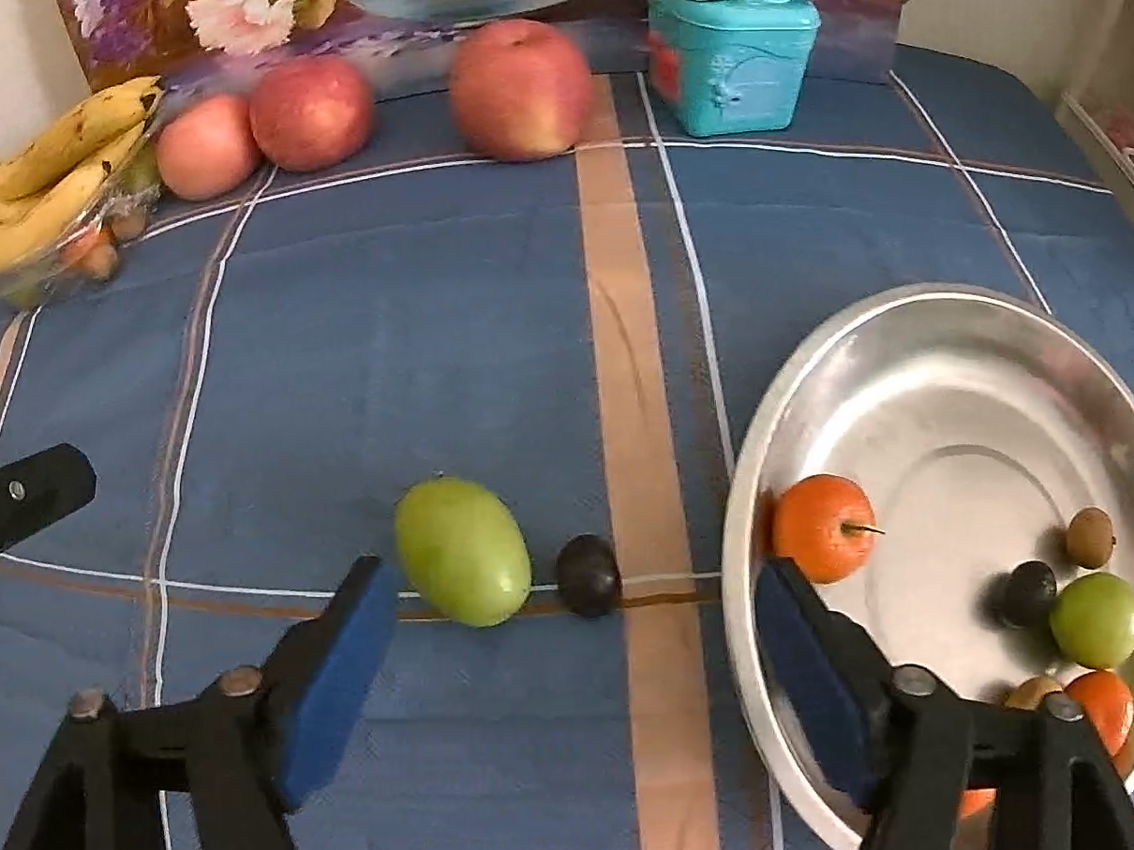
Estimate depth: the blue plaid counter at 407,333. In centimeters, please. 24.0 cm
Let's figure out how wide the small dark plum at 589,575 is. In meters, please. 0.021 m
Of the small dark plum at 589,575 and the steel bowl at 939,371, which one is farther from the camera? the steel bowl
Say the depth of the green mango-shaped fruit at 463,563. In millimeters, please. 167 mm
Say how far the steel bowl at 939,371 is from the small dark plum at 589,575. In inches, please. 6.8 in
